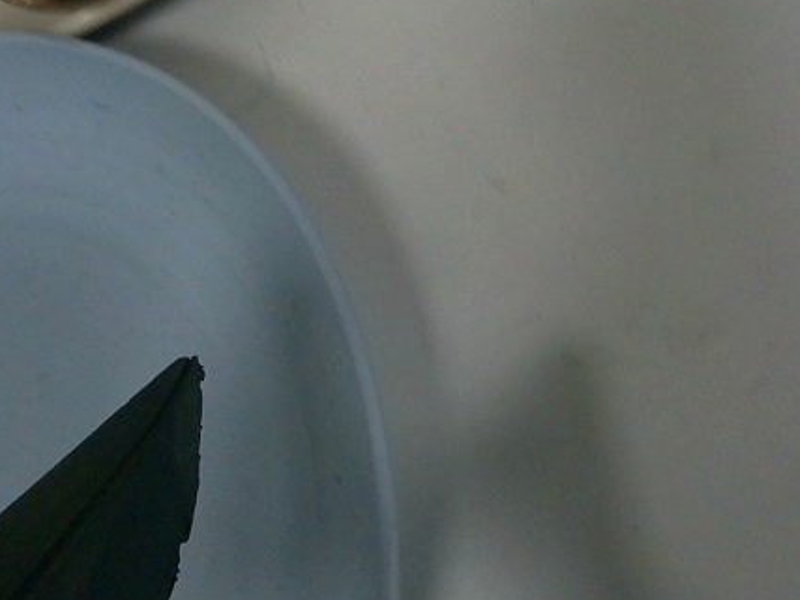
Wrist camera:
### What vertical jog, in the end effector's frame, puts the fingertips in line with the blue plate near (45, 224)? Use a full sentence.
The up/down offset of the blue plate near (45, 224) from the tool axis, in the gripper's frame, is 0.025 m down.

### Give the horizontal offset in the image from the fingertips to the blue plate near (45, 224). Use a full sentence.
The side offset from the fingertips to the blue plate near (45, 224) works out to 0.096 m to the left.

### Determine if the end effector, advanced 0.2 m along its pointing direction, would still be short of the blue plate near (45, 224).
no

